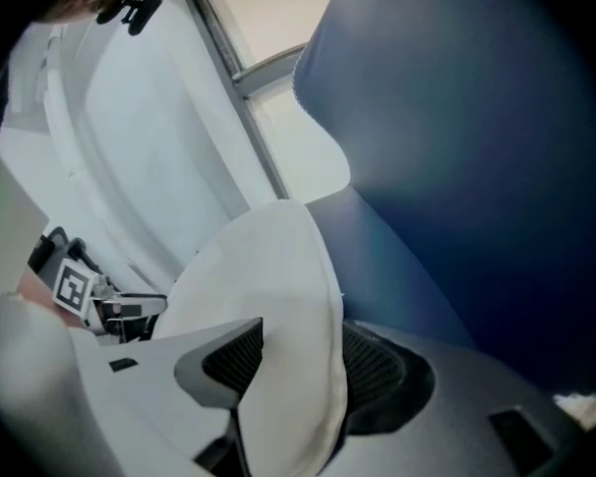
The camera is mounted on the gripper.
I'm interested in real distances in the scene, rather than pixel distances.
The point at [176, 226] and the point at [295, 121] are 78.5 centimetres apart.
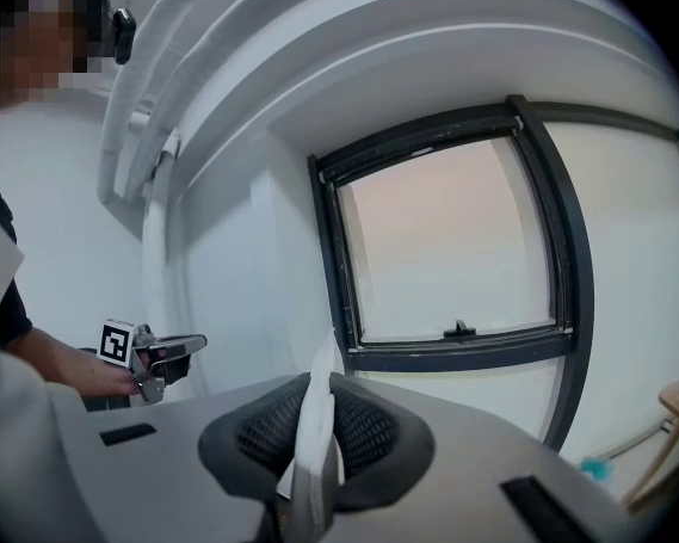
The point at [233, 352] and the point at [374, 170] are 89.6 centimetres apart.
